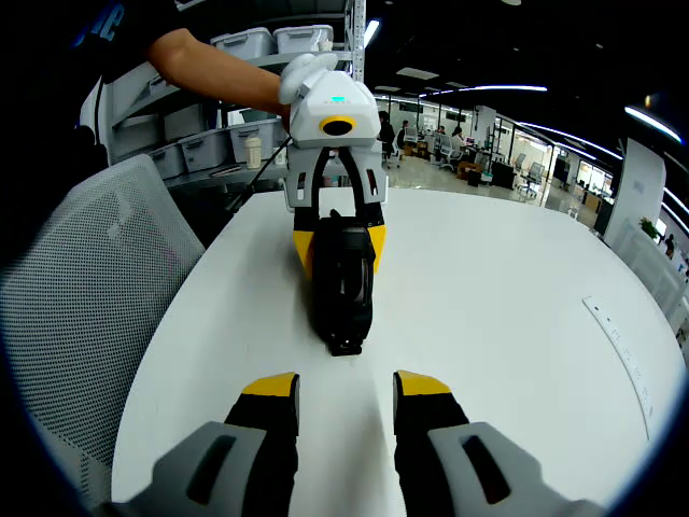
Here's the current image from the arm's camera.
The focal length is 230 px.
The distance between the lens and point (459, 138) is 398.3 cm.
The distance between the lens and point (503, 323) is 19.3 cm.
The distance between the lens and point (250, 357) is 16.4 cm.
